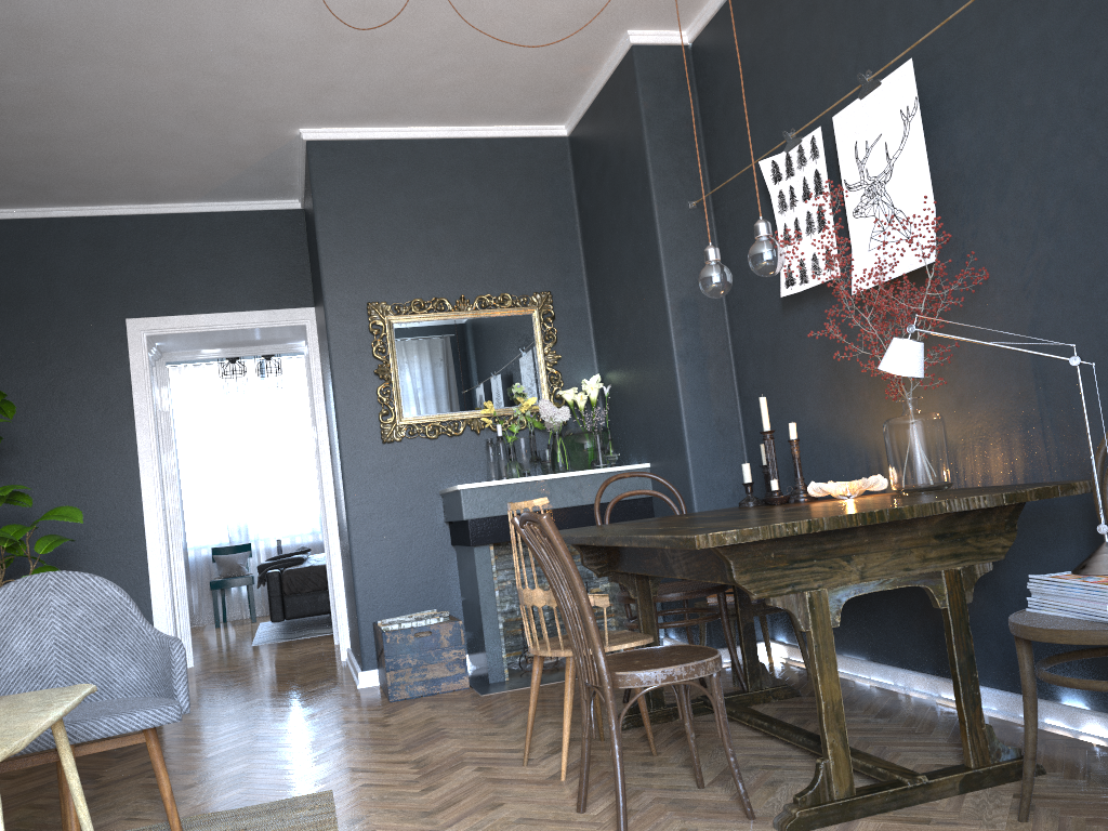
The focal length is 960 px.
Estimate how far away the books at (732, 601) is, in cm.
415.3
